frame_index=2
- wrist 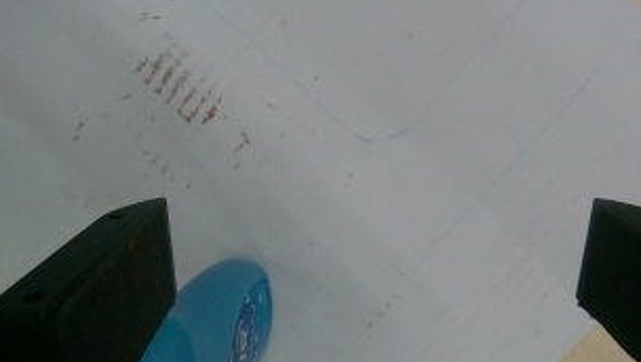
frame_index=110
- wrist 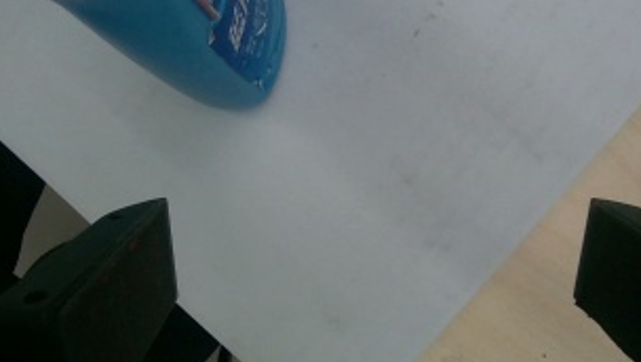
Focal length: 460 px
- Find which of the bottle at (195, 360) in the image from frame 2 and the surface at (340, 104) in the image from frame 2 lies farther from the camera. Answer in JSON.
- {"value": "surface at (340, 104) in the image from frame 2"}
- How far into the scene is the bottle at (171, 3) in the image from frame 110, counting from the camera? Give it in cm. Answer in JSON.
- {"value_cm": 14.8}
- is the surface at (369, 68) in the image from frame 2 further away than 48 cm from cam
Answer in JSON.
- {"value": false}
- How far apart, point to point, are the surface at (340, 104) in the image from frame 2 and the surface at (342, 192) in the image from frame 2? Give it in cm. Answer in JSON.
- {"value_cm": 6.6}
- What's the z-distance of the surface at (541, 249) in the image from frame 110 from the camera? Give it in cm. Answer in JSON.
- {"value_cm": 25.0}
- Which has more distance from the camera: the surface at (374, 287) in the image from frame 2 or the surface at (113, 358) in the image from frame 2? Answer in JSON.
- {"value": "surface at (374, 287) in the image from frame 2"}
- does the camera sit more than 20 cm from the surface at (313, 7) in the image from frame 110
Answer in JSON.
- {"value": true}
